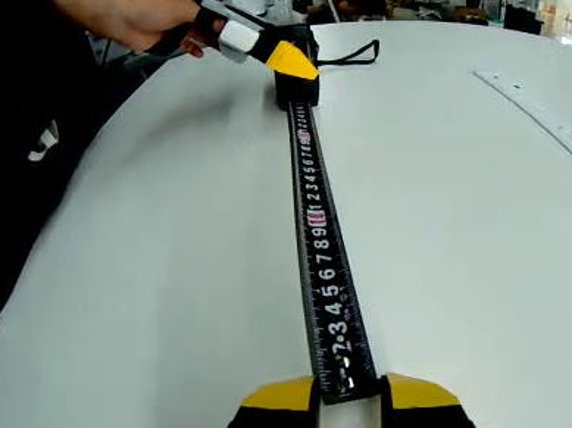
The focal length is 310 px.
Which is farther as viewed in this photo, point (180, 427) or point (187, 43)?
point (187, 43)

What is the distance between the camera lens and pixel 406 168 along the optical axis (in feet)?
0.70

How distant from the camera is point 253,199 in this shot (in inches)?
8.64

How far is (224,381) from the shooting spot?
131 millimetres

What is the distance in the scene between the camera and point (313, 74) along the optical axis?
27.1 centimetres

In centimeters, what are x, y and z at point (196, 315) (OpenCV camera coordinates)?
(-5.1, 5.4, 16.1)

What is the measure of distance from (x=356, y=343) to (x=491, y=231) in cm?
11.3

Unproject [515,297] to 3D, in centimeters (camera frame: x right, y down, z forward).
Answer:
(11.7, 4.4, 12.5)

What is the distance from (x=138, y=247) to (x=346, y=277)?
151 millimetres

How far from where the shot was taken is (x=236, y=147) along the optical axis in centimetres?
27.7

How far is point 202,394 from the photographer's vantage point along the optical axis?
0.13 metres

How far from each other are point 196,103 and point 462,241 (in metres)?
0.36

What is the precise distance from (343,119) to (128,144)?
258 millimetres

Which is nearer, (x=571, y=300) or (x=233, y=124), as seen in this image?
(x=571, y=300)

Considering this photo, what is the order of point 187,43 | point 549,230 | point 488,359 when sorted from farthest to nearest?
point 187,43
point 549,230
point 488,359

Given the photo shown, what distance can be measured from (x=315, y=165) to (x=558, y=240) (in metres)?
0.18

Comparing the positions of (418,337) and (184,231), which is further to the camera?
(184,231)

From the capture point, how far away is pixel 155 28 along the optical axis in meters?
0.24

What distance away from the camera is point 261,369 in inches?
5.21

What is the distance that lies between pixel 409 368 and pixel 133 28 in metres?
0.35

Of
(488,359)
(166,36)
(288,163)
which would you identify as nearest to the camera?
(488,359)

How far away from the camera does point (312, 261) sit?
157 mm

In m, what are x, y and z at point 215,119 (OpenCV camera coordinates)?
(-0.082, -0.104, 0.334)
